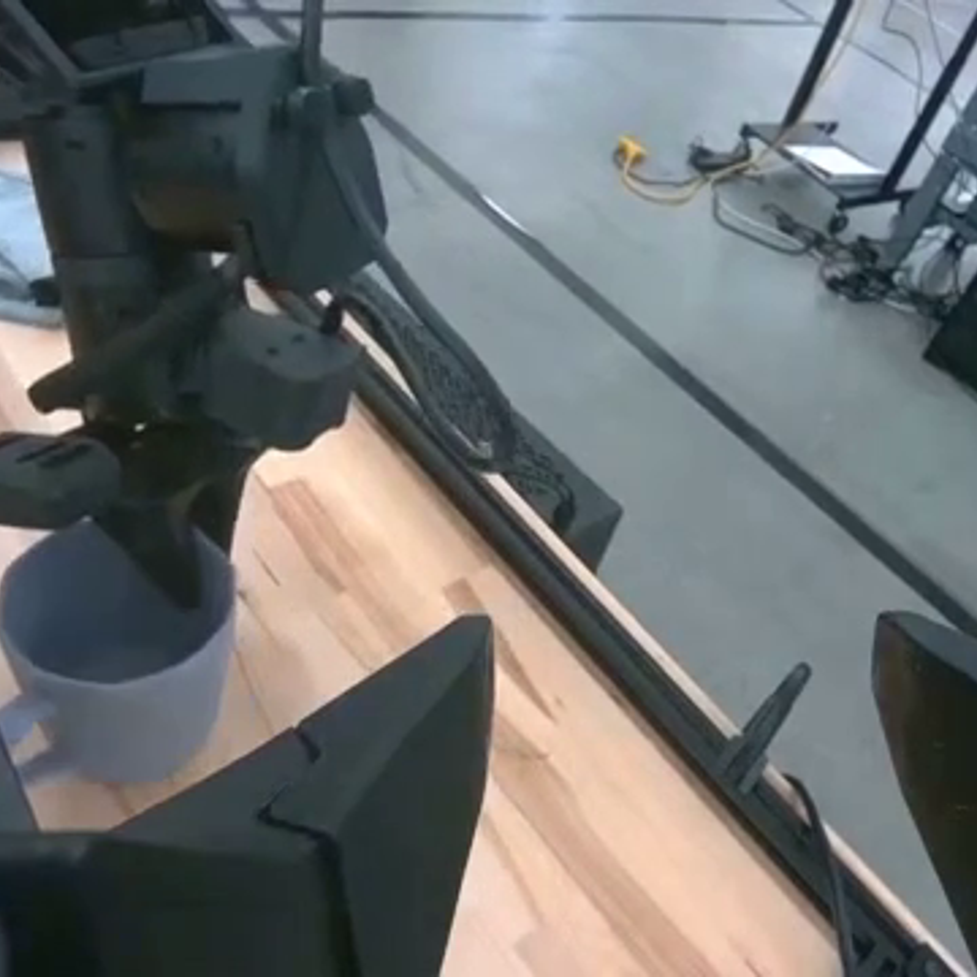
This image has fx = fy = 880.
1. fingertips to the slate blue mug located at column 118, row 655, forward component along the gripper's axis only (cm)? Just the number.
25.7
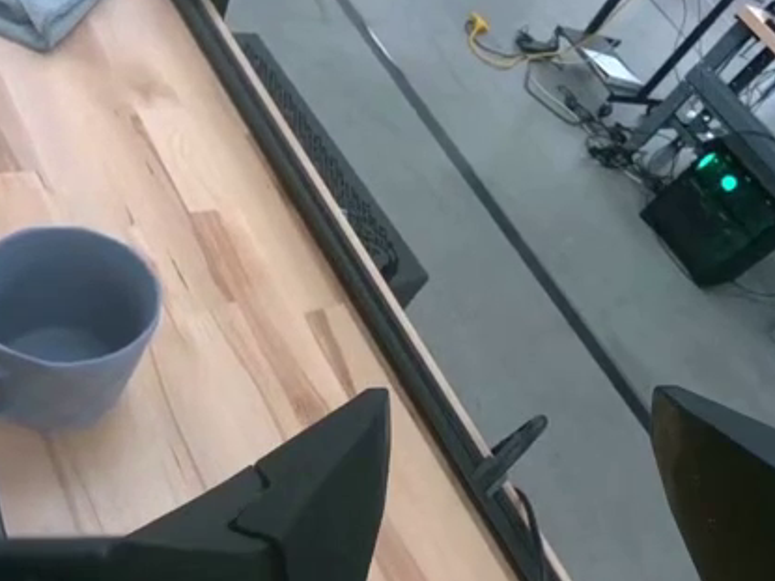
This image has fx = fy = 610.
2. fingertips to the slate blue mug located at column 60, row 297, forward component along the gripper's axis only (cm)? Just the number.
23.8
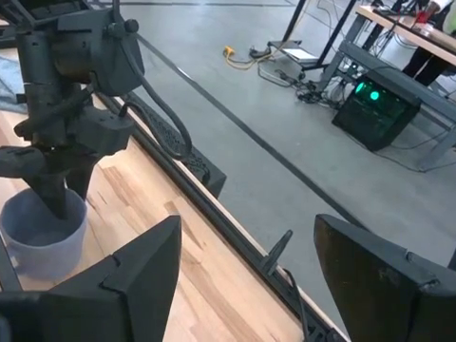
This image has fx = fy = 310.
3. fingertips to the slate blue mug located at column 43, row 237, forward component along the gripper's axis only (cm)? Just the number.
25.2
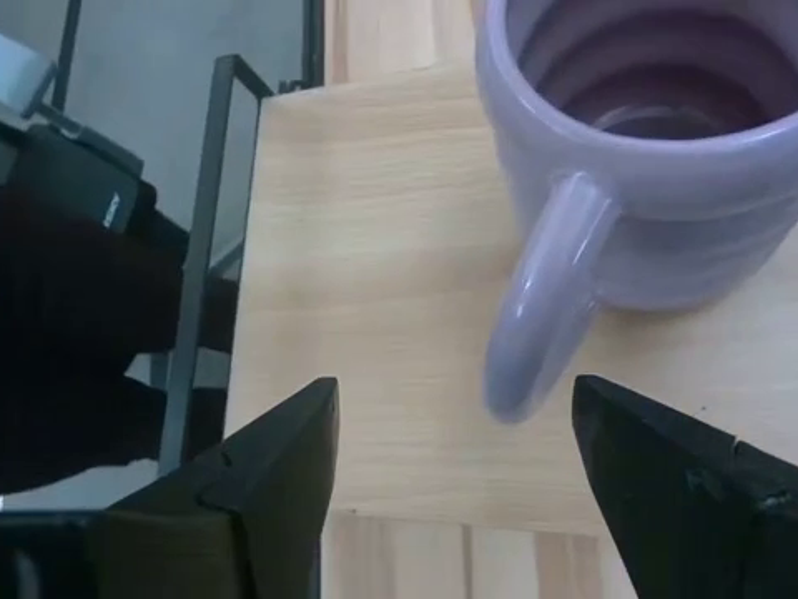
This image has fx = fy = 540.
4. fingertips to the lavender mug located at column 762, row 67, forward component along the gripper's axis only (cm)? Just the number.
6.3
